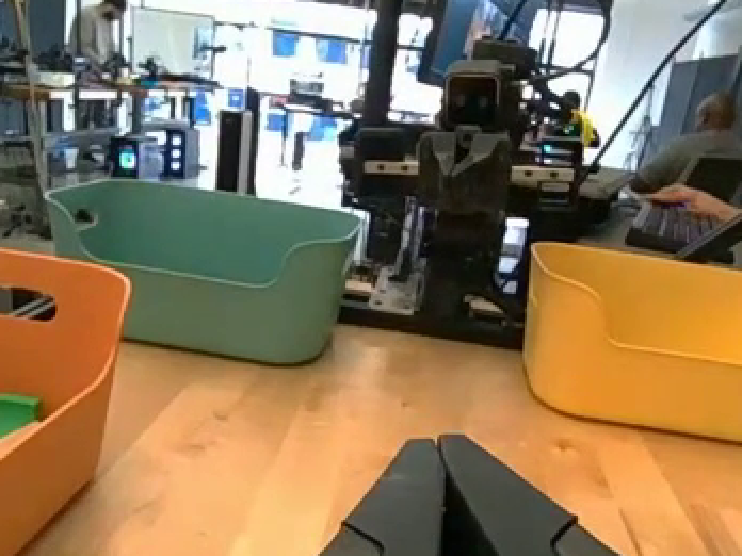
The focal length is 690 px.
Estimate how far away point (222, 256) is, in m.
0.745
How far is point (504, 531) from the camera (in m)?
0.074
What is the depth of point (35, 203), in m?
4.493
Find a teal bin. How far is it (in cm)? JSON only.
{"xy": [231, 258], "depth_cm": 74.5}
